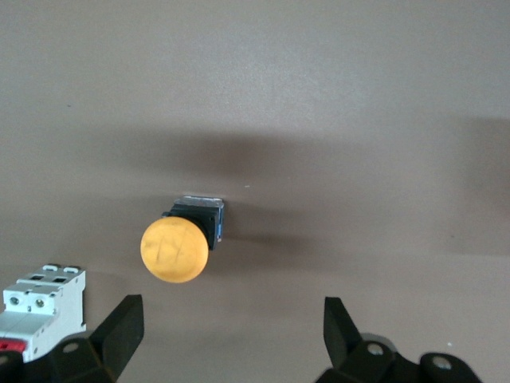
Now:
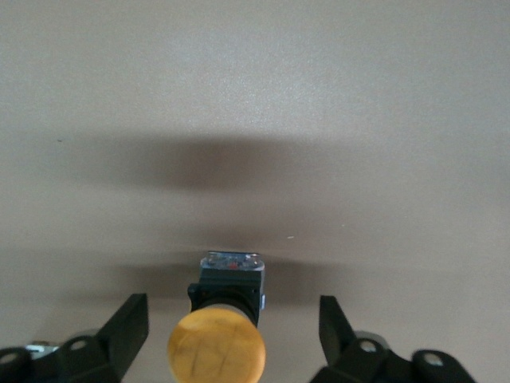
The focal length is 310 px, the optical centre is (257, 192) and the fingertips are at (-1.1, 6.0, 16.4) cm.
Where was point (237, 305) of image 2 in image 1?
[195, 223]
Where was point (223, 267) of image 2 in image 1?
[191, 204]
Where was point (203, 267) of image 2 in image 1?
[175, 203]
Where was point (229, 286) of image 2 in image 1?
[192, 214]
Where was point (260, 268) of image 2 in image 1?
[219, 206]
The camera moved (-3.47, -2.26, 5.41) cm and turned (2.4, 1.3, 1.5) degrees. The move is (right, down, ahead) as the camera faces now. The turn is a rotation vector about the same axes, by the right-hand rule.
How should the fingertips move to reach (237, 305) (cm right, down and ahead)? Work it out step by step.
Same point in image 1: (195, 223)
Lens distortion: small
Corrected for the turn = (195, 223) rotated by (-2.4, -1.3, -1.5) degrees = (188, 238)
Shift in y = 238 - 305 = -67 px
Pixels from centre = 238 - 192 = 46 px
Depth = (focal length · move down - pixels from centre · move ahead) / shift = (310 · (-2.26) - 46 · 5.41) / (-67) = (-700.6 - 248.86) / (-67) = -949.46 / (-67) = 14.2 cm
Right of the camera = (x - centre x) · depth / focal length = (237 - 257) · 14.2 / 310 = -0.9 cm
Down from the camera = (y - centre y) · depth / focal length = (305 - 192) · 14.2 / 310 = 5.2 cm
Offset = (right, down, depth) - fingertips = (-0.9, 5.2, 14.2) - (-1.1, 6.0, 16.4) = (0.2, -0.8, -2.2) cm
Is that point where the fingertips would close? maybe
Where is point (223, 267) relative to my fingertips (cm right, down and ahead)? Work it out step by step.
Same point in image 1: (191, 204)
Lens distortion: small
Corrected for the turn = (191, 204) rotated by (-2.4, -1.3, -1.5) degrees = (184, 219)
Shift in y = 219 - 267 = -48 px
Pixels from centre = 219 - 192 = 27 px
Depth = (focal length · move down - pixels from centre · move ahead) / shift = (310 · (-2.26) - 27 · 5.41) / (-48) = (-700.6 - 146.07) / (-48) = -846.67 / (-48) = 17.6 cm
Right of the camera = (x - centre x) · depth / focal length = (223 - 257) · 17.6 / 310 = -1.9 cm
Down from the camera = (y - centre y) · depth / focal length = (267 - 192) · 17.6 / 310 = 4.3 cm
Offset = (right, down, depth) - fingertips = (-1.9, 4.3, 17.6) - (-1.1, 6.0, 16.4) = (-0.8, -1.7, 1.2) cm
Is that point where the fingertips would close? maybe
